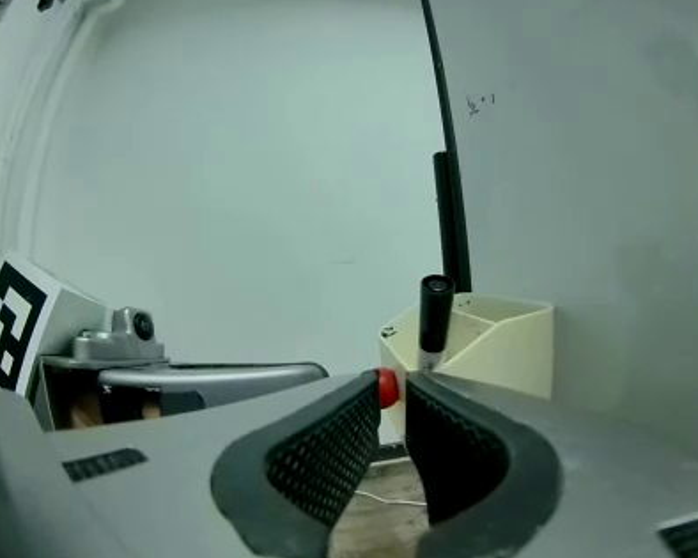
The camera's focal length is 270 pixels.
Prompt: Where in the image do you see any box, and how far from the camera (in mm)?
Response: [496, 339], 143 millimeters

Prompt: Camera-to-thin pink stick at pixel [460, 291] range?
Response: Thin pink stick not found

